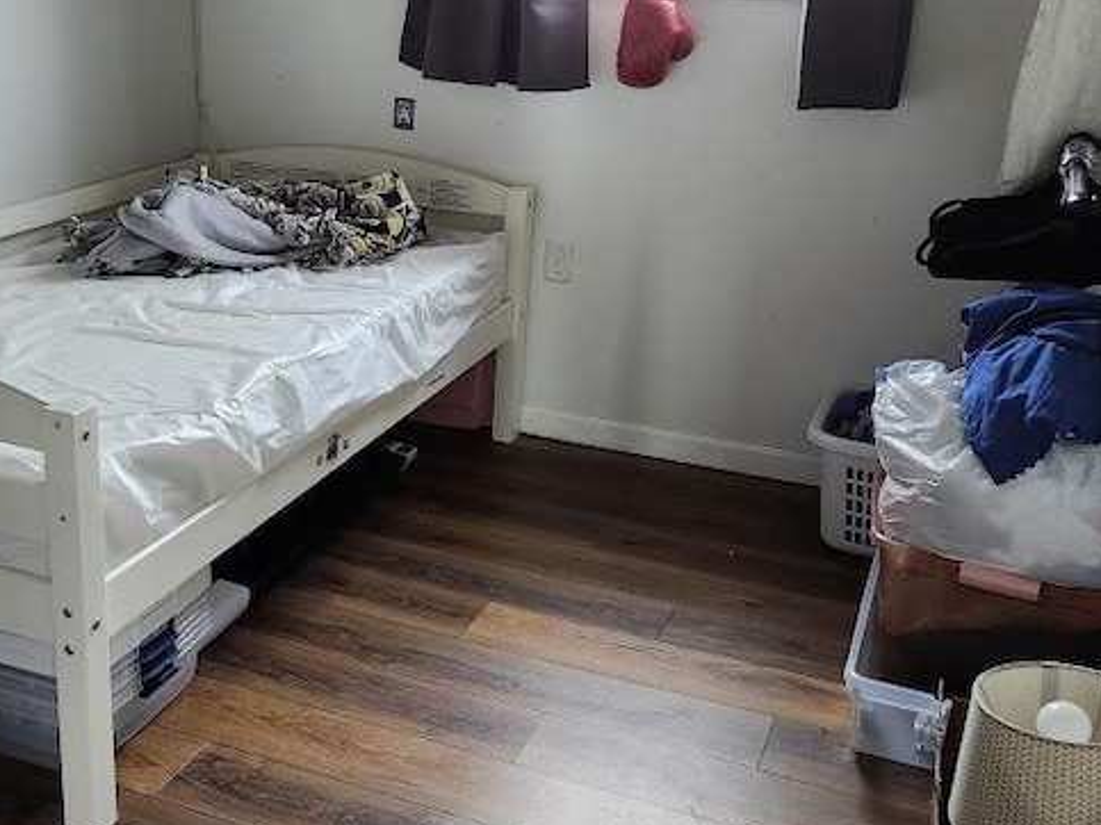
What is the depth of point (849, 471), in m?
2.79
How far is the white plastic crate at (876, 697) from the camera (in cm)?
210.0
